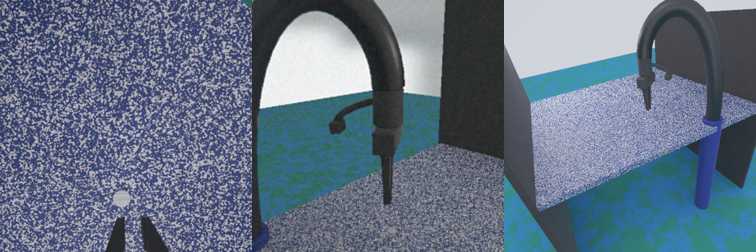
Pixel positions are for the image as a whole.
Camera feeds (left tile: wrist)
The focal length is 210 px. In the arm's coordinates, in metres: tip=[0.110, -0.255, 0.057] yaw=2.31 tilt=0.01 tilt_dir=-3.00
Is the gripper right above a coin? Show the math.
Coin: pixel (121, 198)
Going straight down, the gripper lands at: (128, 189)
Error right in the picture ≈ -0.008 m
Error up in the picture ≈ -0.010 m
Picture right, in the arm's axes = (cos(yaw), sin(yaw)) = (cos(2.31), sin(2.31)) = (-0.674, 0.739)
Picture up, in the arm's axes = (-sin(yaw), cos(yaw)) = (-0.739, -0.674)
Move = error right · picture right + error up · picture up = -0.008 · (-0.674, 0.739) + (-0.010) · (-0.739, -0.674) = (0.013, 0.001) m
New position = tip + move = (0.110, -0.255) + (0.013, 0.001) = (0.123, -0.254) m
Length of the move = √(0.013² + 0.001²) = 0.013 m
Lined up (within 0.02 m)? 0.013 < 0.02, so yes
